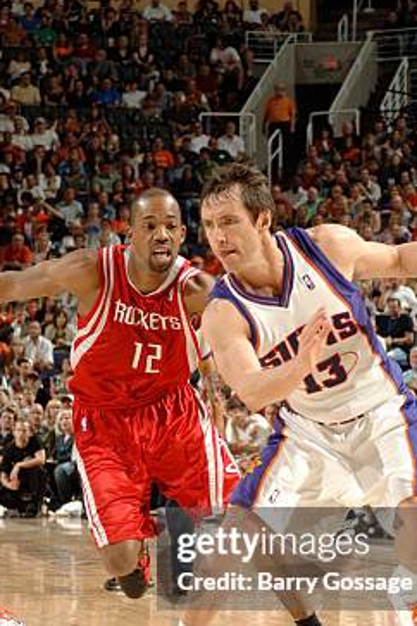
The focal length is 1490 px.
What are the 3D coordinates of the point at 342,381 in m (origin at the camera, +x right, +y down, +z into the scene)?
(0.41, 0.21, 4.56)

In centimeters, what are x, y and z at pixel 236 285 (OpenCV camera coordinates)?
(9, -8, 446)

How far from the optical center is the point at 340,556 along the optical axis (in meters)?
7.11

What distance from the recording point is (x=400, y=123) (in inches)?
708

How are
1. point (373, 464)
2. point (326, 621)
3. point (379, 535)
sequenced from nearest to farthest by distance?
point (373, 464) < point (326, 621) < point (379, 535)

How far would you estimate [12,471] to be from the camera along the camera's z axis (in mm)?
12534

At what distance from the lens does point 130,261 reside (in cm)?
512

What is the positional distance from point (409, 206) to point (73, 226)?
11.6 feet

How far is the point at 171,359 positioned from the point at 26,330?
8.99m

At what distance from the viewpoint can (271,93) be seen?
20.2 metres

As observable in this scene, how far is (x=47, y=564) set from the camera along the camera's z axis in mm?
8447

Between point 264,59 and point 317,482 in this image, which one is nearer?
point 317,482

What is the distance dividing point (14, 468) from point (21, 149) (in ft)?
19.4

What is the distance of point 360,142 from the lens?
18.4m

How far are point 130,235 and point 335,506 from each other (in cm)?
118

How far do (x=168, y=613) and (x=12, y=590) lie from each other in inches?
37.7

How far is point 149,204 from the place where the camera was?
497 centimetres

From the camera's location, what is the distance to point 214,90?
19.7 metres

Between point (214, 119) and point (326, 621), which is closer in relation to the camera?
point (326, 621)

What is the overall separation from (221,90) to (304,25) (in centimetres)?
249

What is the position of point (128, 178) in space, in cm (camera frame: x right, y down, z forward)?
(-92, -154, 1719)

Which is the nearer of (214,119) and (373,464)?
(373,464)

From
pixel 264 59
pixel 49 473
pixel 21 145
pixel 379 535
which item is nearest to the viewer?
pixel 379 535
